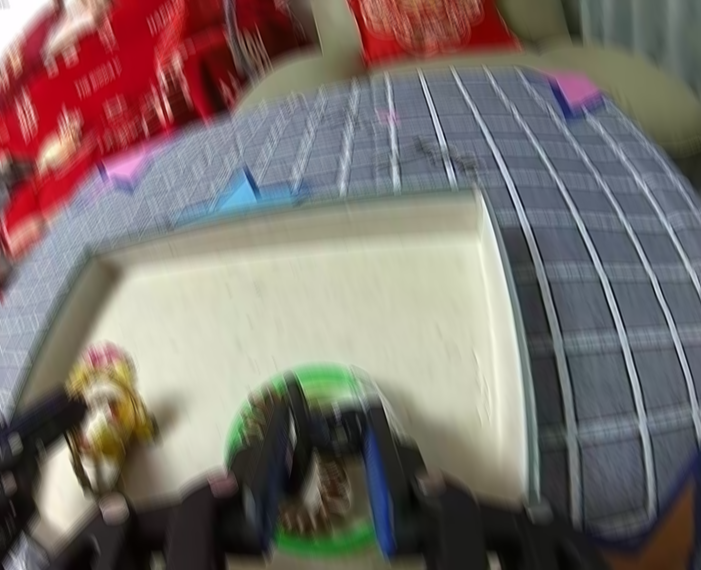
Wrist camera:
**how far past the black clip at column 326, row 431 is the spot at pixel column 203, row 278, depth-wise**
112 mm

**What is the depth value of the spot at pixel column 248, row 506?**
63 mm

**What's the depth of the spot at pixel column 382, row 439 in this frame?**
90 mm

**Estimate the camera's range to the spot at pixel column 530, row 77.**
340 mm

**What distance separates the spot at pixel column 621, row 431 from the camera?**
115 mm

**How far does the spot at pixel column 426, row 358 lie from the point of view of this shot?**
158 mm

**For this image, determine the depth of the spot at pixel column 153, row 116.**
776 mm

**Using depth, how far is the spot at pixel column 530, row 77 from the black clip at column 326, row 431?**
437 mm

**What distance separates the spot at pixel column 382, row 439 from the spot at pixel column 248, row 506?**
41 mm

